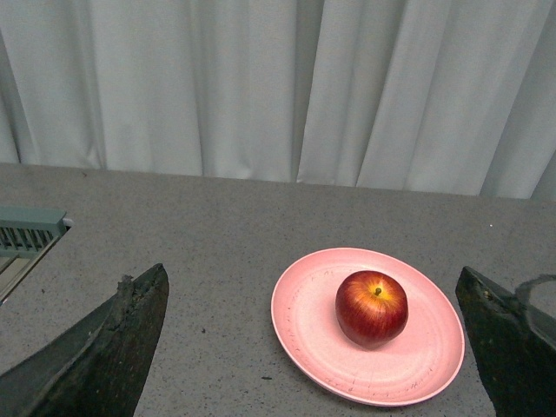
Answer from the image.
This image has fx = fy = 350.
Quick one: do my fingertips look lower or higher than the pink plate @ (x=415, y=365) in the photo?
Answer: higher
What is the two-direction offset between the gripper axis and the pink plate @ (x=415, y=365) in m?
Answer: 0.143 m to the right, then 0.269 m down
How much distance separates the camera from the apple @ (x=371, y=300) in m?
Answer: around 0.370 m
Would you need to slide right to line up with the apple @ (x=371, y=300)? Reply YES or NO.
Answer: YES
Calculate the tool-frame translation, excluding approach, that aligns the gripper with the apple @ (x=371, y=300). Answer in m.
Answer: 0.091 m to the right, then 0.198 m down
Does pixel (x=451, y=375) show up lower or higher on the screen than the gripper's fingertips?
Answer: lower
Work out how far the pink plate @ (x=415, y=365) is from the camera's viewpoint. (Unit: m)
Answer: around 0.381 m
